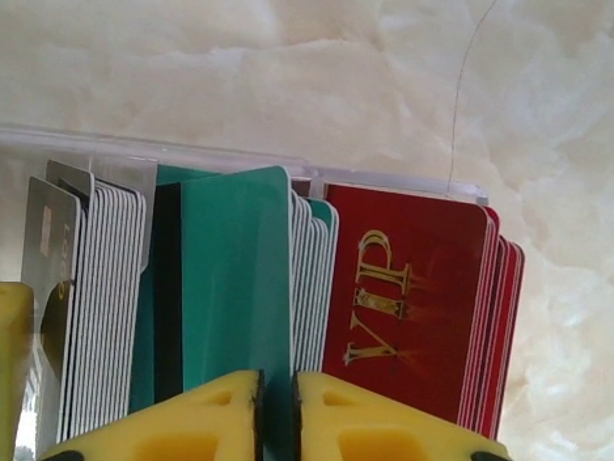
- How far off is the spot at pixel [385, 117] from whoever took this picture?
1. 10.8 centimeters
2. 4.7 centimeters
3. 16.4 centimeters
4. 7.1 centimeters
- 3.
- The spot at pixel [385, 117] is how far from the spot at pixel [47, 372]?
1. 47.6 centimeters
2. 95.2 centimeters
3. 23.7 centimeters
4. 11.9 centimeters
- 4.
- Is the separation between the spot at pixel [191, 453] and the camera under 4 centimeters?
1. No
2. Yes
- 1.
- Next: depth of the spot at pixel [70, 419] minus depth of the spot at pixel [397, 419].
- 2.3 centimeters.
